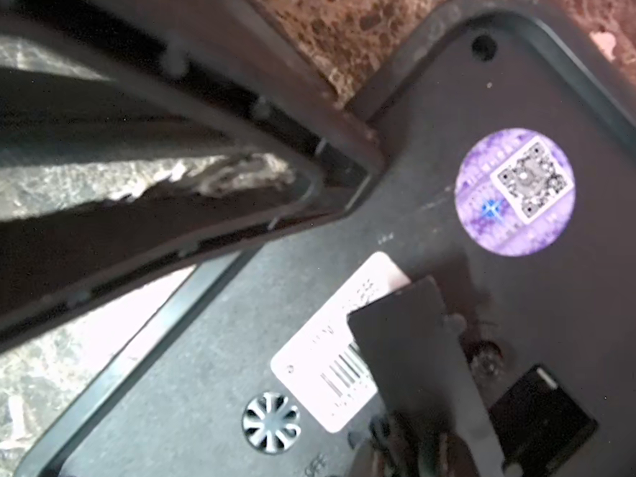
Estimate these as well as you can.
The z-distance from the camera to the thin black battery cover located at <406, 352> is 9.2 cm.
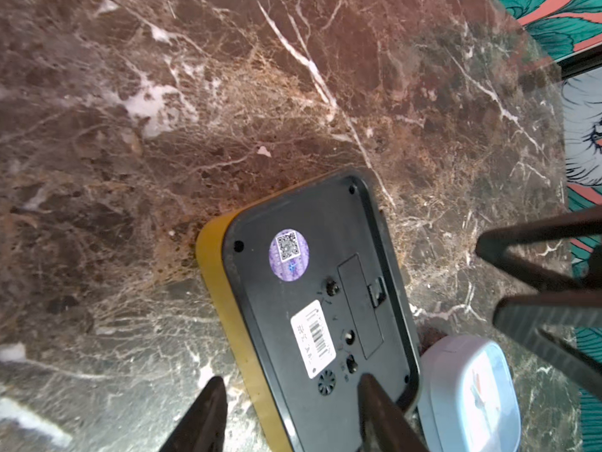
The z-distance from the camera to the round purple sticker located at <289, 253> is 13.8 cm.
